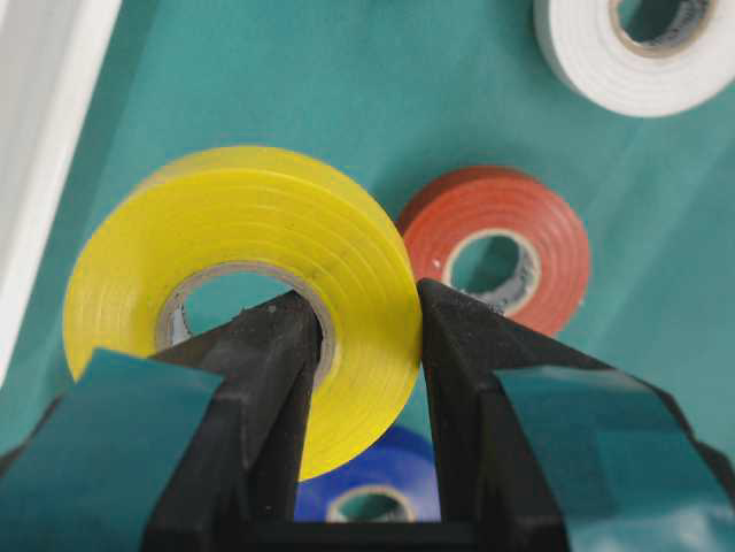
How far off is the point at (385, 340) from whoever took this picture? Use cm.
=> 14.2 centimetres
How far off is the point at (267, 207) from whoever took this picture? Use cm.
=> 13.0 centimetres
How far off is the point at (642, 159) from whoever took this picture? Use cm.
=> 28.0 centimetres
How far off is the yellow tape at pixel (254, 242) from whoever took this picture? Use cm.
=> 13.3 centimetres
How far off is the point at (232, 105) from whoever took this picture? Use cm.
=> 25.8 centimetres
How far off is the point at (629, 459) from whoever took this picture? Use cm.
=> 7.2 centimetres
